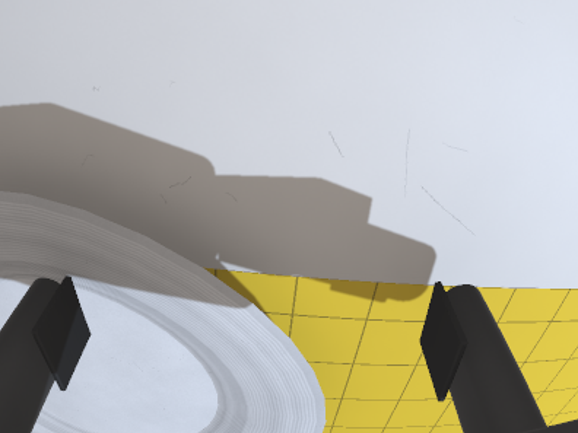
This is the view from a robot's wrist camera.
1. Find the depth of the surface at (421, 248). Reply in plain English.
Its depth is about 0.120 m.
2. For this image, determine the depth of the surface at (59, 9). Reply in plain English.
Somewhere near 0.085 m.
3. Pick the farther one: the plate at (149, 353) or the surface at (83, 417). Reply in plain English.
The surface at (83, 417) lies farther out.
